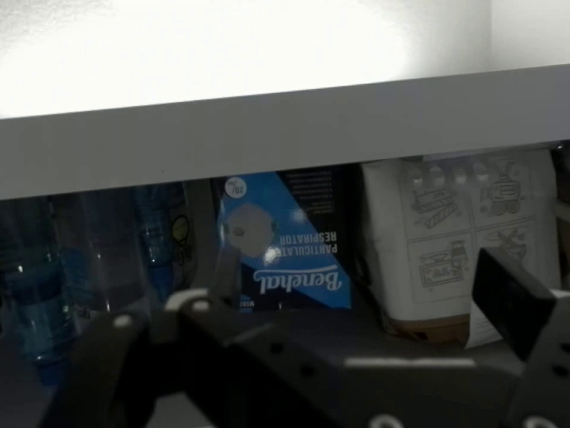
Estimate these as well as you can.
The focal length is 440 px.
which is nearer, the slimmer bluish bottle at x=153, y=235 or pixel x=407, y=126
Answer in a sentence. Pixel x=407, y=126 is the nearer one.
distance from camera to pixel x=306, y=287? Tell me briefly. Maybe 45.4 cm.
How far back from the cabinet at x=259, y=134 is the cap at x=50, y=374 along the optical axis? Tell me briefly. Approximately 6.2 cm.
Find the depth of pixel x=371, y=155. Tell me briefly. Estimated at 33.6 cm.
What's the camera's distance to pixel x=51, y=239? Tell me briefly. Close to 36.6 cm.
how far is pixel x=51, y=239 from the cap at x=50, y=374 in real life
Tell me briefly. Approximately 12.3 cm.
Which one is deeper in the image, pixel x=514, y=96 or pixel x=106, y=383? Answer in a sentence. Pixel x=514, y=96 is the more distant one.
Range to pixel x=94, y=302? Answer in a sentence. Pixel x=94, y=302 sits about 40.7 cm away.
